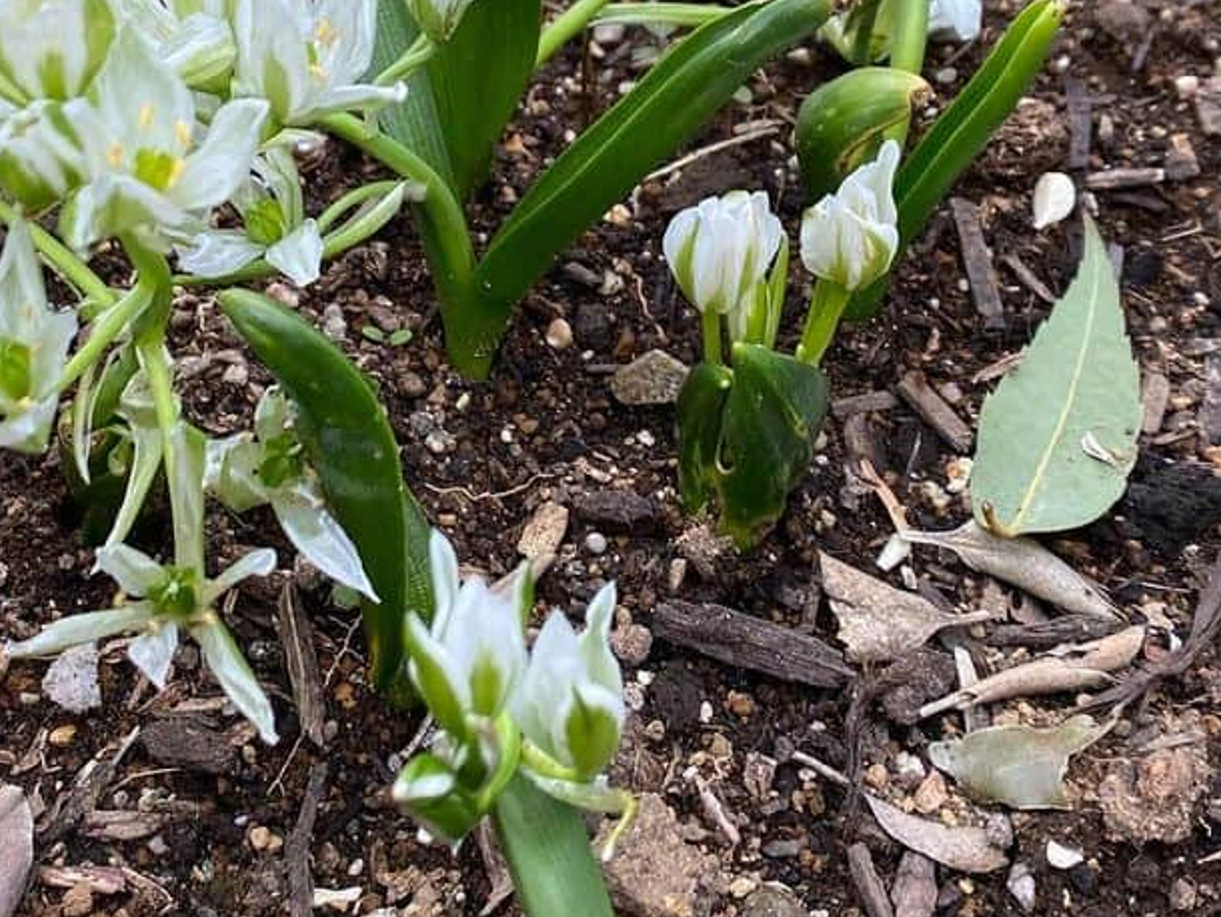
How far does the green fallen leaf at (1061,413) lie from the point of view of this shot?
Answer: Around 52.8 cm.
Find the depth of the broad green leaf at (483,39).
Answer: Around 50.9 cm.
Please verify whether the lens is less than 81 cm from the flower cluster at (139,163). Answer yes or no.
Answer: Yes.
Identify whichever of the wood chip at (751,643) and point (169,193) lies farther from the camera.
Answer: The wood chip at (751,643).
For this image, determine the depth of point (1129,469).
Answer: Around 52.5 cm.
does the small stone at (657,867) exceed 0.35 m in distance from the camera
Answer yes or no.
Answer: Yes.
